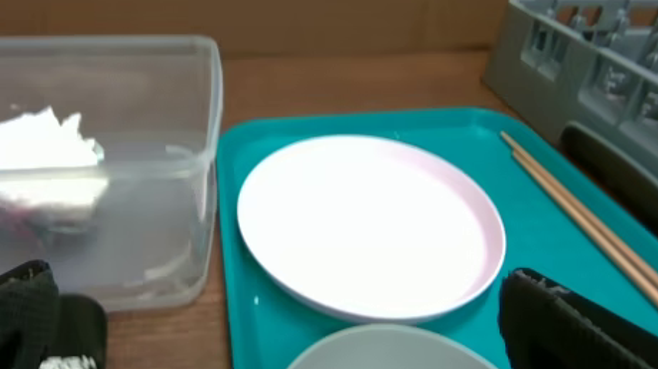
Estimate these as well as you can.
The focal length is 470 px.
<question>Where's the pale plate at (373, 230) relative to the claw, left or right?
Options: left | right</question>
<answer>right</answer>
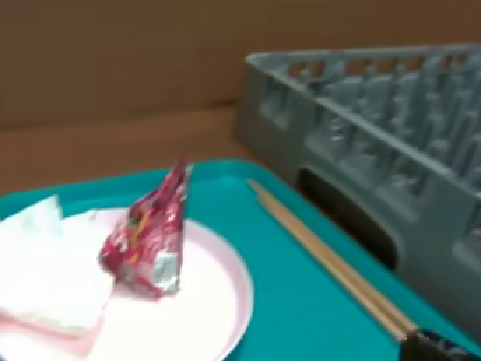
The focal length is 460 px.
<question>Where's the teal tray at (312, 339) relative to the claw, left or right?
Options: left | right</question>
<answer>right</answer>
